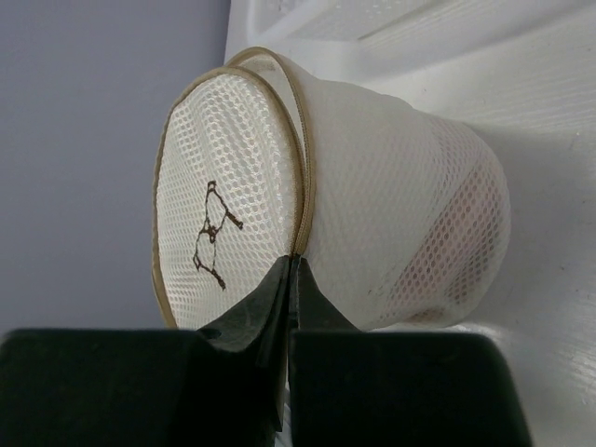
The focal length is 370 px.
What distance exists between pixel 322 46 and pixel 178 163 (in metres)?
0.306

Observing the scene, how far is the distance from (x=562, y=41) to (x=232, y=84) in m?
0.194

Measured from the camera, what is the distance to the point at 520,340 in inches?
8.49

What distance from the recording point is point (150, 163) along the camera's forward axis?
739 millimetres

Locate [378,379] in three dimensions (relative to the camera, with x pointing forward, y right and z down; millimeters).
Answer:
(31, 6, 14)

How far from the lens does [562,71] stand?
21.0cm

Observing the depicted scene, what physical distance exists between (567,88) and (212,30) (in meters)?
0.755

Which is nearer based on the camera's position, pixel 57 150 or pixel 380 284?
pixel 380 284

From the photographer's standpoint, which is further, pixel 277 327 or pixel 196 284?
pixel 196 284

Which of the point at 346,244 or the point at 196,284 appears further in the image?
the point at 196,284

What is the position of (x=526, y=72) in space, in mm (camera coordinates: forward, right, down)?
(228, 139, -94)

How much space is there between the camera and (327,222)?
0.143 meters

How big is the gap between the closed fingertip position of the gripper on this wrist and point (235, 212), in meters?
0.040

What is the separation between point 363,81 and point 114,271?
0.608 meters

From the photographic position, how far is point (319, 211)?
141 millimetres

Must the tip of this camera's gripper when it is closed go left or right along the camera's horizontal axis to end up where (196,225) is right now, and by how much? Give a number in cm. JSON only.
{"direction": "left", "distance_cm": 5.3}

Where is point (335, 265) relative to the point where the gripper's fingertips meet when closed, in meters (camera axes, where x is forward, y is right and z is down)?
(0.001, 0.018, 0.000)

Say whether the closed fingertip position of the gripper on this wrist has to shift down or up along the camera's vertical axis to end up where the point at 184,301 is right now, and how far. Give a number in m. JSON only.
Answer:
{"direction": "down", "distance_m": 0.028}

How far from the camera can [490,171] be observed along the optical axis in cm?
21.4

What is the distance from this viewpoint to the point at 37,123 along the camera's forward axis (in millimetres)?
638

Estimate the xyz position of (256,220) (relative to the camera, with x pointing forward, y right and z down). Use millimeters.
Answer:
(157, -21, -1)

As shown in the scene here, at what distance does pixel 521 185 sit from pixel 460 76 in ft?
0.321

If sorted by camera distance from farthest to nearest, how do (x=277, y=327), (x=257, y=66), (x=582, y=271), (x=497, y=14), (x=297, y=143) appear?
(x=497, y=14) → (x=582, y=271) → (x=257, y=66) → (x=297, y=143) → (x=277, y=327)

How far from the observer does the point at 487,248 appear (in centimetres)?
21.5

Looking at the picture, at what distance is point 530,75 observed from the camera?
0.225 meters

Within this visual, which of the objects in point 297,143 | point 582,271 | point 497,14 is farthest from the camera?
point 497,14

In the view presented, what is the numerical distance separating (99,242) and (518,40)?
72.6 cm
